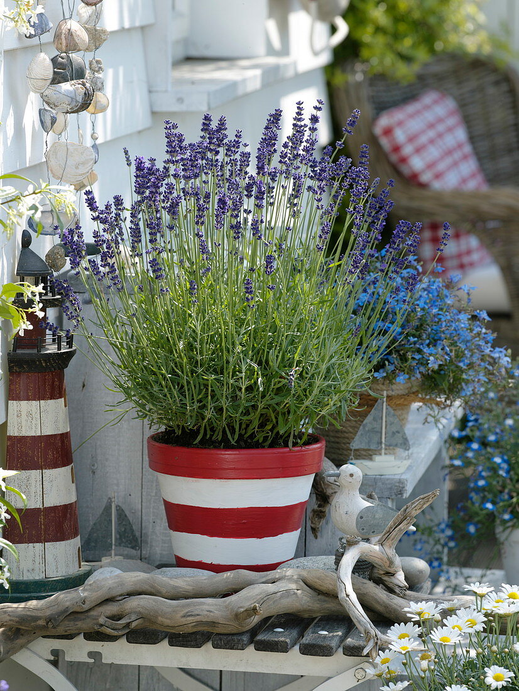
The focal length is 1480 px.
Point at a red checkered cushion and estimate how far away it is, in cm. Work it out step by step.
Position in the image: (435, 167)
Edges: (415, 98), (465, 271)
Apparent span = sqrt((465 - 415)^2 + (271 - 98)^2) = 180 px
Real span ≈ 46.7 cm
Depth = focal length * real span / apparent span = 1480 * 46.7 / 180 = 384.0 cm
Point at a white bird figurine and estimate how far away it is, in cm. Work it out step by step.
Position in the image: (357, 506)
Edges: (334, 470), (376, 536)
Apparent span = sqrt((376 - 334)^2 + (536 - 470)^2) = 78 px
Real span ≈ 9.1 cm
Depth = focal length * real span / apparent span = 1480 * 9.1 / 78 = 172.7 cm
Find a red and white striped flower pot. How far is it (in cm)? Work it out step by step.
Position in the image: (235, 502)
Edges: (164, 504), (306, 501)
Apparent span = sqrt((306 - 164)^2 + (504 - 501)^2) = 142 px
Real span ≈ 17.0 cm
Depth = focal length * real span / apparent span = 1480 * 17.0 / 142 = 177.2 cm
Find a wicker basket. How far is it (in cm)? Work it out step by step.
Position in the image: (360, 413)
Edges: (326, 455), (416, 379)
Apparent span = sqrt((416 - 326)^2 + (455 - 379)^2) = 118 px
Real span ≈ 16.0 cm
Depth = focal length * real span / apparent span = 1480 * 16.0 / 118 = 200.7 cm
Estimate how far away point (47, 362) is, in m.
1.76
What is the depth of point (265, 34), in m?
3.01
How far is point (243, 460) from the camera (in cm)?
174.0
